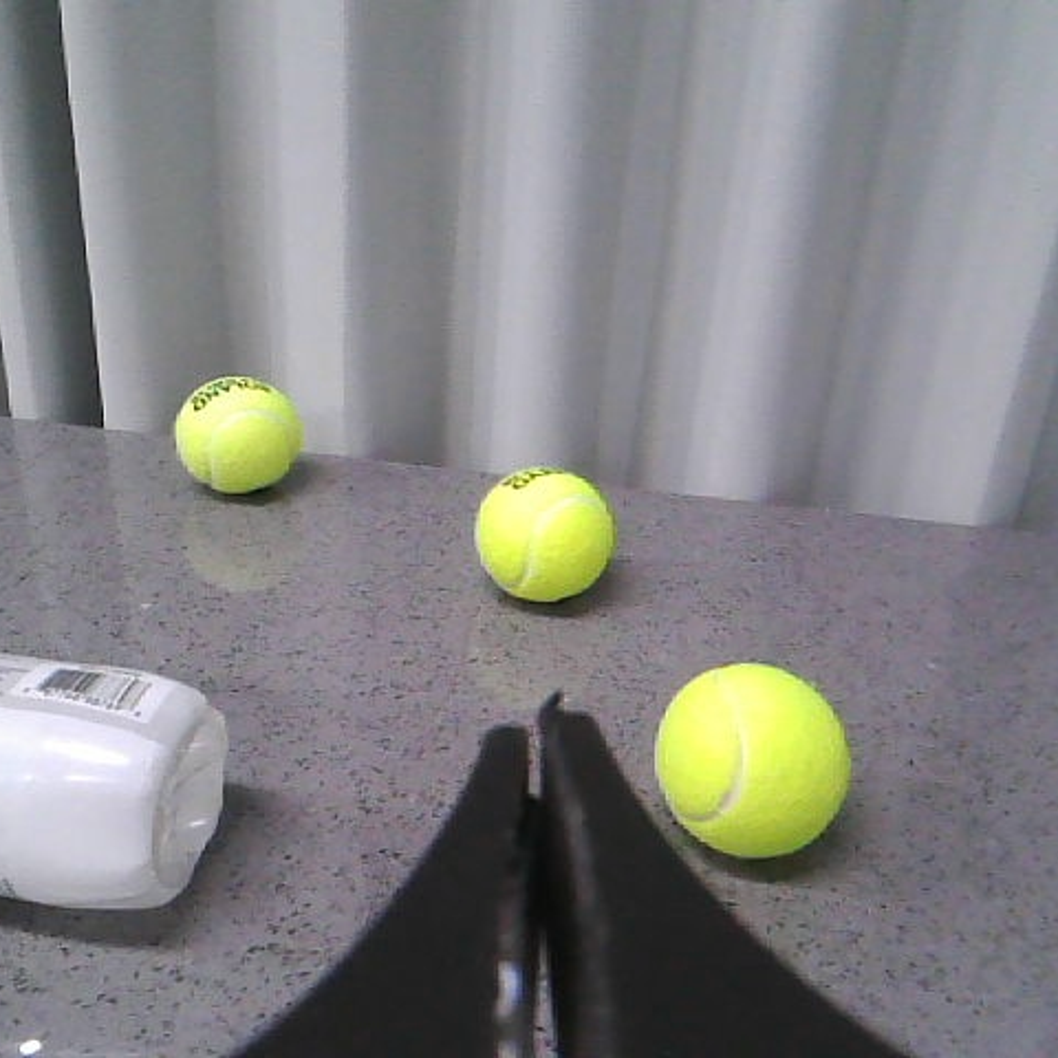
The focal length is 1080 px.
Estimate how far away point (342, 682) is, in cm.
46.3
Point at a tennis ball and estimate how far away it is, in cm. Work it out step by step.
Pixel: (752, 743)
Edges: (655, 760), (849, 760)
Apparent size = 849 - 655 = 194 px
Physical size: about 6.5 cm
Depth = focal length * physical size / apparent size = 1080 * 6.5 / 194 = 36.2 cm
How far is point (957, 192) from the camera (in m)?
0.602
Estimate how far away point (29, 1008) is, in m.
0.311
